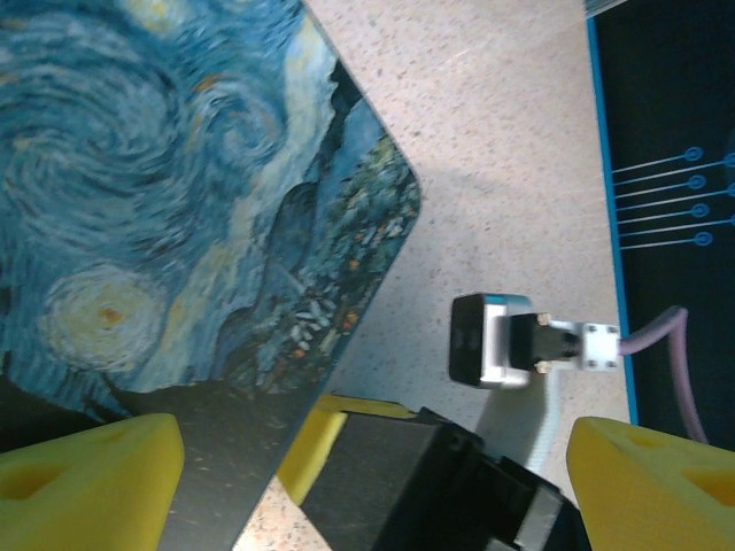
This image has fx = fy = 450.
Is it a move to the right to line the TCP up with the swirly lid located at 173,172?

no

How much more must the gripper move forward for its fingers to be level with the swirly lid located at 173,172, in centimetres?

4 centimetres

